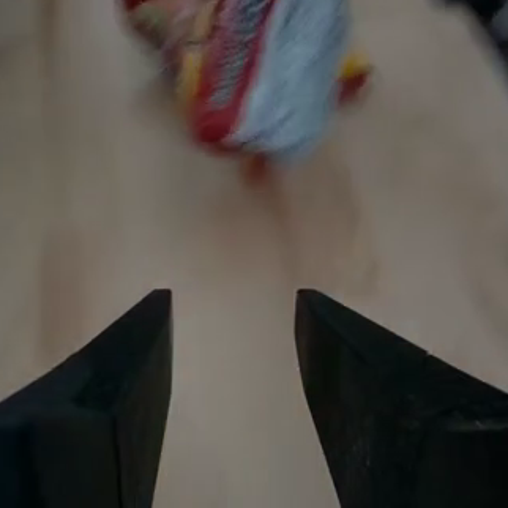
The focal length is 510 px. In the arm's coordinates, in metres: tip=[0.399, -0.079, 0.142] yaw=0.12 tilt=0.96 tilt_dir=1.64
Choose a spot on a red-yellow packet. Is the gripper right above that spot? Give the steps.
Red-yellow packet: at (243, 24)
Where the gripper would land: (200, 454)
Gap right in the image: about 0.012 m
Gap up in the image: about 0.154 m
Image right, in the arm's axes = (cos(yaw), sin(yaw)) = (cos(0.12), sin(0.12)) = (0.993, 0.120)
Image up, in the arm's axes = (-sin(yaw), cos(yaw)) = (-0.120, 0.993)
Move = gap right * image right + gap up * image up = 0.012 * (0.993, 0.120) + 0.154 * (-0.120, 0.993) = (-0.007, 0.154) m
New position = tip + move = (0.399, -0.079) + (-0.007, 0.154) = (0.392, 0.075) m
Length of the move = sqrt((-0.007)^2 + 0.154^2) = 0.154 m
Lined up (within 0.02 m)? 0.154 >= 0.02, so no
